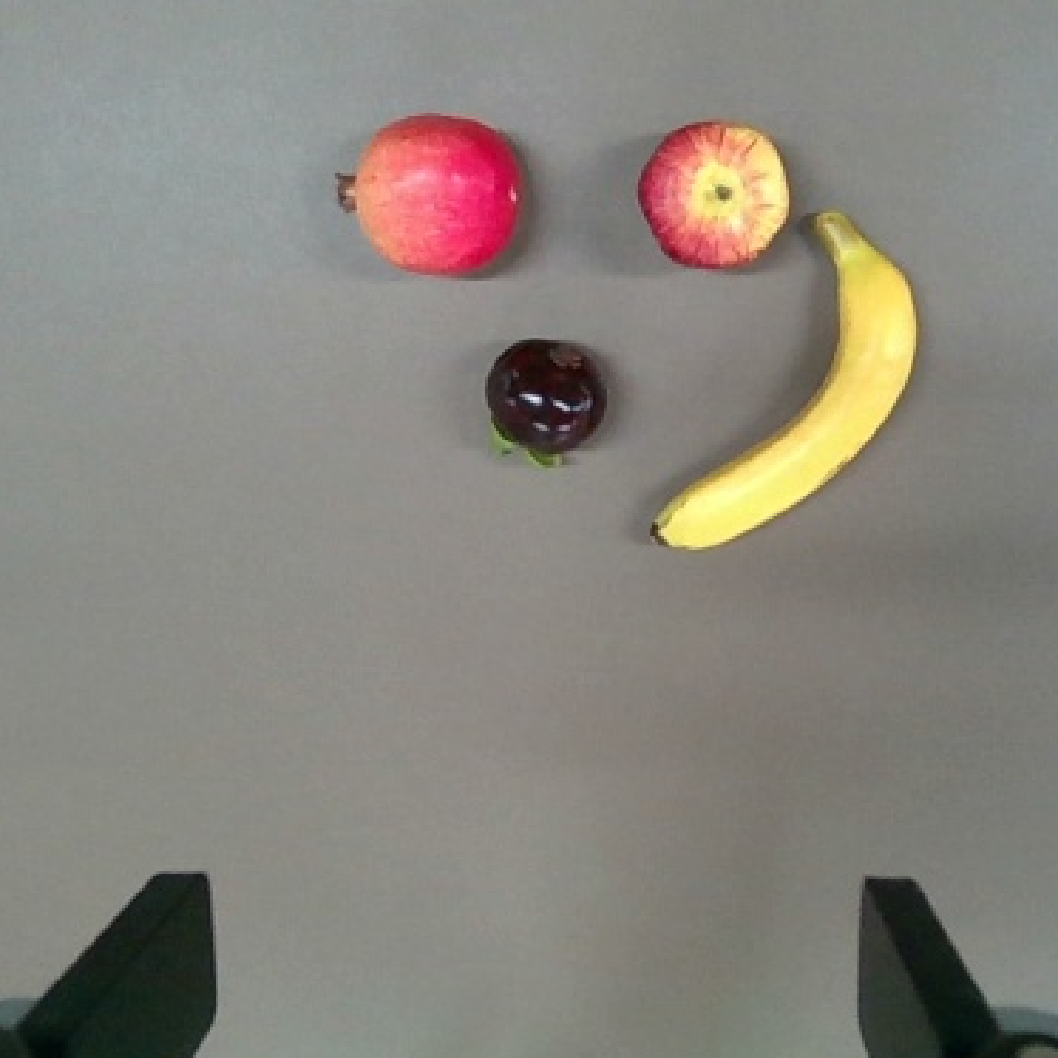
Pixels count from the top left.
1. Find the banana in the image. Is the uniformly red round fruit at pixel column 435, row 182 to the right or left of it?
Left
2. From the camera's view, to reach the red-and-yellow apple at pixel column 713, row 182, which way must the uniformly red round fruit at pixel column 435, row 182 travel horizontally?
Right
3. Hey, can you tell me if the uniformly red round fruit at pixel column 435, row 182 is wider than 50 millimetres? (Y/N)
Y
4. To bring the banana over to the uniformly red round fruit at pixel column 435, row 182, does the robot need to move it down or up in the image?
Up
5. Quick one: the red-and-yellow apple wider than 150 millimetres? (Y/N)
N
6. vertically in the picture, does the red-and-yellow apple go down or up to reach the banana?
Down
